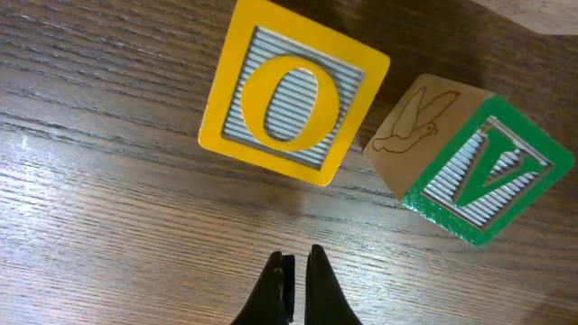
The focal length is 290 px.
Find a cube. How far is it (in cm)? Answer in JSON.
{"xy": [466, 161], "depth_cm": 6.5}
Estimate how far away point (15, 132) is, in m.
0.09
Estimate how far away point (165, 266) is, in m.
0.11
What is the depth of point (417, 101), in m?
0.08
